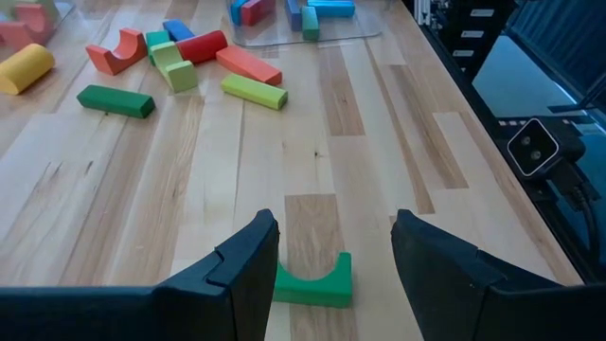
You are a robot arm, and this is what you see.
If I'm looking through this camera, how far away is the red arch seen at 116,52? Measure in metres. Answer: about 0.377 m
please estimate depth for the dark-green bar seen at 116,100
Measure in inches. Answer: about 12.7 in
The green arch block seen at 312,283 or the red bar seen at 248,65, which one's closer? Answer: the green arch block
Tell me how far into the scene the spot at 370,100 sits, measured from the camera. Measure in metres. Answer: about 0.367 m
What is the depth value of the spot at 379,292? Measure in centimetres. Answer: about 22.6 cm
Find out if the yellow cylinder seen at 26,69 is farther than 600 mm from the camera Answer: no
